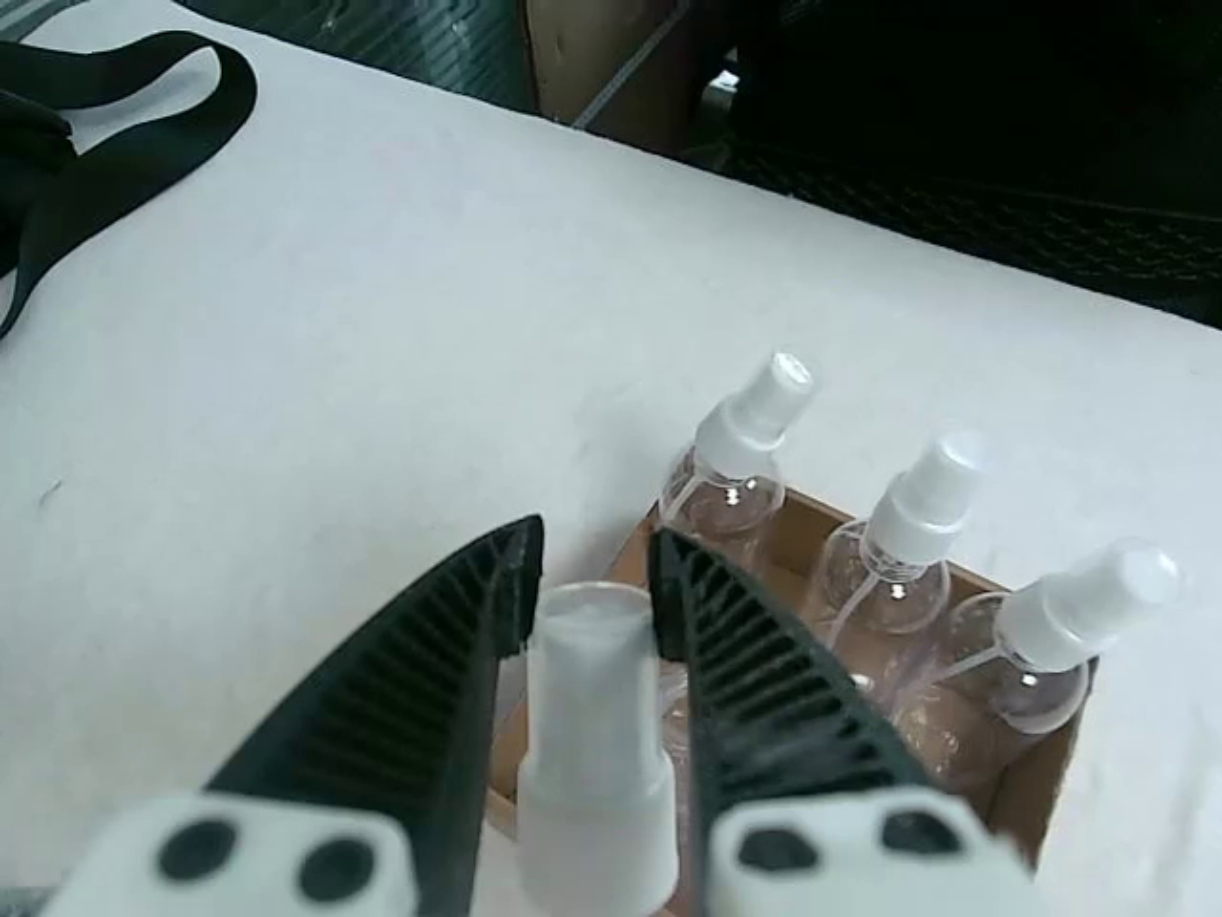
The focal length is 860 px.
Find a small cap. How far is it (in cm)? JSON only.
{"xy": [923, 511], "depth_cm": 23.6}
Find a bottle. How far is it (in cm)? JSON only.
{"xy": [961, 686], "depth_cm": 27.2}
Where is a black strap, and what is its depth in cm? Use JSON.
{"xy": [146, 157], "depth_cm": 58.4}
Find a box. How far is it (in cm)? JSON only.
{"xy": [1016, 807], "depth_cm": 29.9}
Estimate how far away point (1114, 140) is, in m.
0.551
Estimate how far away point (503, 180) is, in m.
0.597
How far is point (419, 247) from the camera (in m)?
0.553
